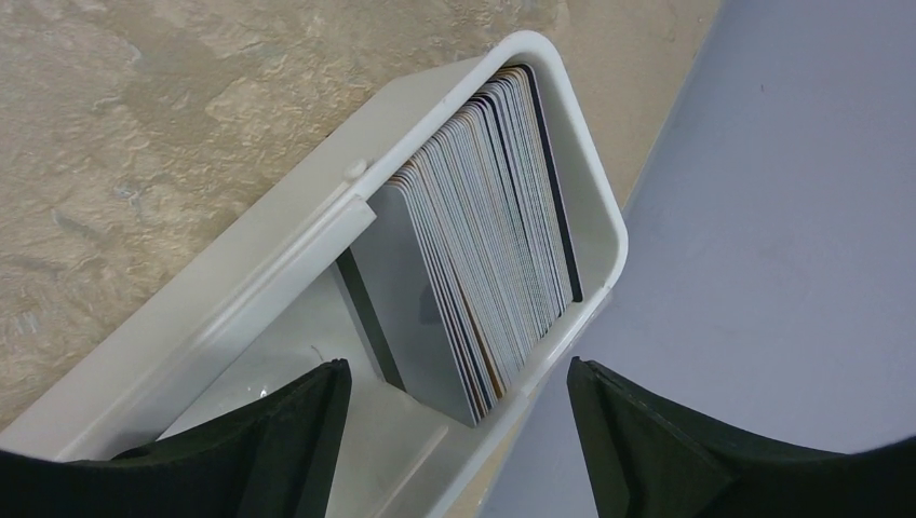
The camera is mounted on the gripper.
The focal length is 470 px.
For alignment with the white tray at <270, 270>, what lateral step should the arm take? Answer in centimetres. No need to be exact. Leave out the unit. Count right as positive.
=> -4
Find: distance between gripper tips and the credit cards at <486, 259>. Answer in centimetres. No need to be exact. Leave out the unit.
=> 4
